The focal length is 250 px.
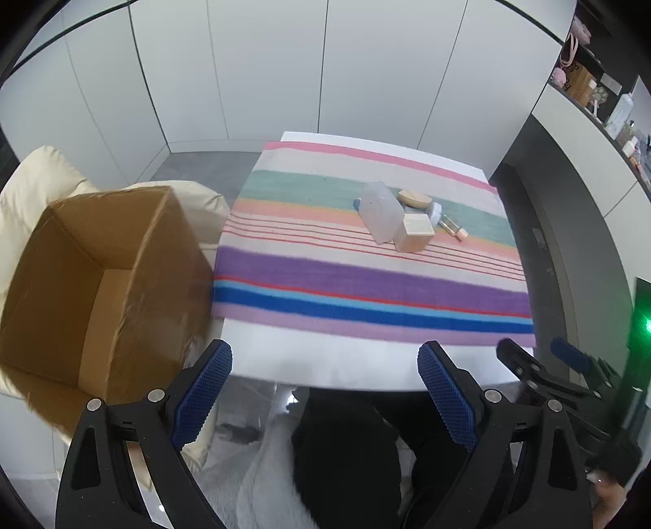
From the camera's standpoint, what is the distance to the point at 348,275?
371 millimetres

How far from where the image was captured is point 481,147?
0.873 metres

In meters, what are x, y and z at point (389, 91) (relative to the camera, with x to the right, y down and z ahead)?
(0.260, -0.722, 0.765)

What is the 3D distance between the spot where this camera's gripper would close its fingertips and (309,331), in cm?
20.6

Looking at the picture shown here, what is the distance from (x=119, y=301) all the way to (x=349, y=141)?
596 mm

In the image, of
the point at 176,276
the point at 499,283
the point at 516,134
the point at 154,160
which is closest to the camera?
the point at 176,276

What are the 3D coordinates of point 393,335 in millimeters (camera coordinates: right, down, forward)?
(98, 84, 336)

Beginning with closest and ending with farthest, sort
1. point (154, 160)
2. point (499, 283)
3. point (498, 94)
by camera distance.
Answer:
point (499, 283), point (498, 94), point (154, 160)

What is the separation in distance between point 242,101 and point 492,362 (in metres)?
1.244

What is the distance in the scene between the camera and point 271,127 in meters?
1.002

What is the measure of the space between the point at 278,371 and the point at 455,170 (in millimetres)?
587

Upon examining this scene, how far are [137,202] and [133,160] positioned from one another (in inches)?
42.61

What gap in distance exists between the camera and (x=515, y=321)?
13.98 inches

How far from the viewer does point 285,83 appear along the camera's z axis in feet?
2.590

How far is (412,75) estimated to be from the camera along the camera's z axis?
67.5 cm

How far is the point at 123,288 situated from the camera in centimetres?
36.0

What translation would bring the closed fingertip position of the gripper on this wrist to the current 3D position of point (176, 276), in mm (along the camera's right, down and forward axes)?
(-162, -33, 112)

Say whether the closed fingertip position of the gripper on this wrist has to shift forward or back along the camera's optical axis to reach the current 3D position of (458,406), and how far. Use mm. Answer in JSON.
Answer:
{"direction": "back", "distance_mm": 60}

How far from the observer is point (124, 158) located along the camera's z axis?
80.3cm

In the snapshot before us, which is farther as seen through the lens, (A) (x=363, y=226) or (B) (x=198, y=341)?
(A) (x=363, y=226)

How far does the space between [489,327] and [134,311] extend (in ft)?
1.575

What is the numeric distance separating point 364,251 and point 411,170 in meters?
0.257

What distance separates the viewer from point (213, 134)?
1045 mm

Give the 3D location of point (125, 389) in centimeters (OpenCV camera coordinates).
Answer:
(-16.7, 9.6, 14.5)

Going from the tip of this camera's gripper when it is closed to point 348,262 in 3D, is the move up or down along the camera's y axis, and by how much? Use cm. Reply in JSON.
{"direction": "up", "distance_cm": 5.4}

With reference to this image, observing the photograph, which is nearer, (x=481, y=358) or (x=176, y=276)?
(x=176, y=276)

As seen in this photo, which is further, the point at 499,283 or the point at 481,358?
the point at 499,283
